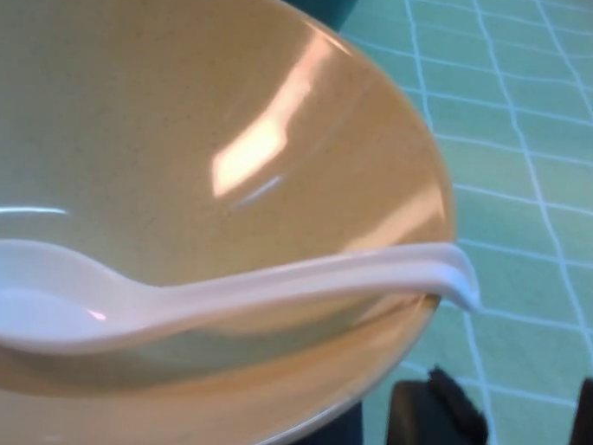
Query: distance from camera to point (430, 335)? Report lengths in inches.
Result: 12.2 inches.
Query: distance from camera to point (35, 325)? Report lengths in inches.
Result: 9.6 inches.
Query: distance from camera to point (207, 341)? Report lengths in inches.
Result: 9.6 inches.
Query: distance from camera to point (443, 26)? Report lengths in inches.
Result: 20.2 inches.
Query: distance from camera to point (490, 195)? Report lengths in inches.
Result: 15.2 inches.
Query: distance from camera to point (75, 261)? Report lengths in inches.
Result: 10.5 inches.
